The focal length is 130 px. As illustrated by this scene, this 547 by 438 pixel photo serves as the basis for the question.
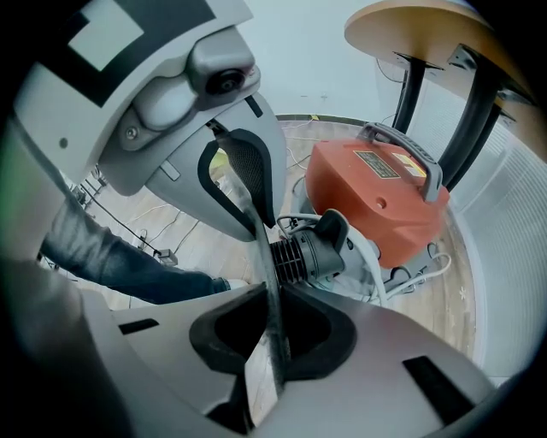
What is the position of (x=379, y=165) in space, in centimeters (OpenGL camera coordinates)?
(13.2, 6.9, -13.1)

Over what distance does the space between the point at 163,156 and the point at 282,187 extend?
0.10 metres

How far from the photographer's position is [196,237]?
0.62 metres

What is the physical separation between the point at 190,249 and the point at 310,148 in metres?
1.14

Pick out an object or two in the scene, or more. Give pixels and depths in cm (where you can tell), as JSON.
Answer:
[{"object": "bag", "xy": [261, 232], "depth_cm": 12.3}, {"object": "round table", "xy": [419, 34]}, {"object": "inlet", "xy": [303, 256], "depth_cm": 12.3}]

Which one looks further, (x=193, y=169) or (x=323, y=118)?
(x=323, y=118)

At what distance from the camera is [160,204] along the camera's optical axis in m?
0.83

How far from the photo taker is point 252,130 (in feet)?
0.31

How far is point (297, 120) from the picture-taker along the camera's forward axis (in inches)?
56.58

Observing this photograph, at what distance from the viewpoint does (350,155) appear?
0.14 meters

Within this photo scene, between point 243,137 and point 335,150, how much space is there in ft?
0.39

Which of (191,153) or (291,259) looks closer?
(191,153)

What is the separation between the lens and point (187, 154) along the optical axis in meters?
0.07

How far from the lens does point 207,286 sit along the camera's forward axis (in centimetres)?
36.9

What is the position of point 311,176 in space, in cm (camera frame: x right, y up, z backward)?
(5.0, 6.0, -17.2)

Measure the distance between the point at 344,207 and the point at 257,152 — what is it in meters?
0.10

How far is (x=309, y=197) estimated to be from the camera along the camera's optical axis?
0.18 m
